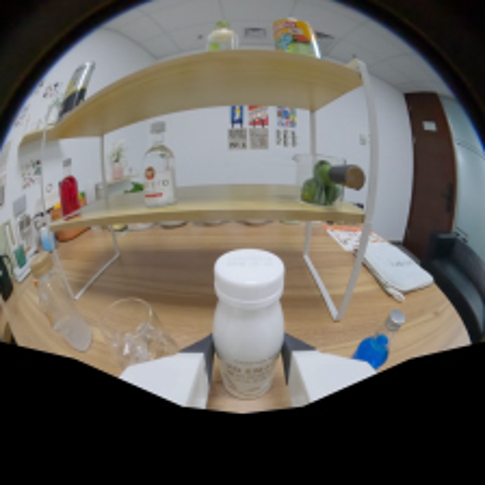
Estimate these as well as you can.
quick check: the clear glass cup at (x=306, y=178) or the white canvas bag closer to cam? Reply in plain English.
The clear glass cup is nearer the lens.

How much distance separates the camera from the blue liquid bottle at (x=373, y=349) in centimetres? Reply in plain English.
I'd estimate 12.4 centimetres.

